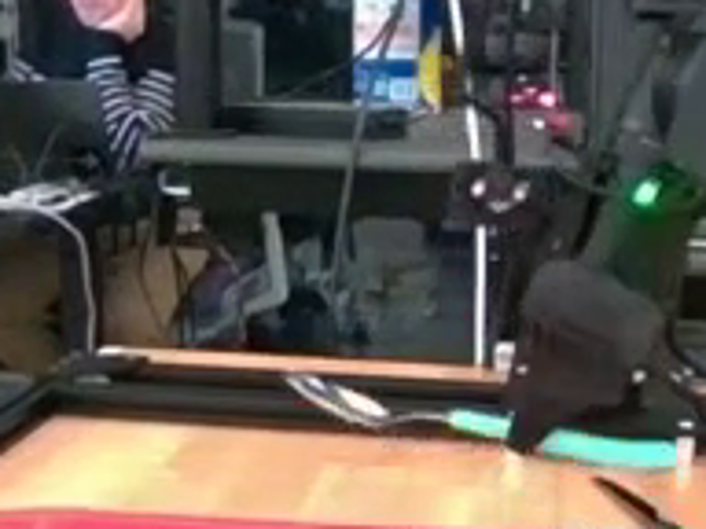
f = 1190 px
[request] Work out how far the surface at x=137, y=306 is from the surface at x=34, y=152. (Unit: feet) Leave out the unit.
[reply] 1.7
[request] Quick check: how far is the surface at x=435, y=170 from the surface at x=86, y=101 in feet? Leave out the unit.
[reply] 5.5
[request] Depth reading at the surface at x=137, y=306 in feet? Leave out the unit.
[reply] 8.0
[request] Would you say the surface at x=498, y=483 or the surface at x=435, y=170 is farther from the camera?
[reply] surface at x=435, y=170
[request] Am I right that the surface at x=314, y=137 is closer to the camera than the surface at x=86, y=101, or not? True or false?
[reply] true
[request] What's the depth to the surface at x=12, y=328 in feet? Leave out the unit.
[reply] 9.7
[request] i need the depth for the surface at x=34, y=152
(Unit: feet) Leave out the unit.
[reply] 9.0
[request] Please estimate how far the surface at x=314, y=137 lies from the surface at x=12, y=328. (Unit: feet) Leave out the unit.
[reply] 6.1
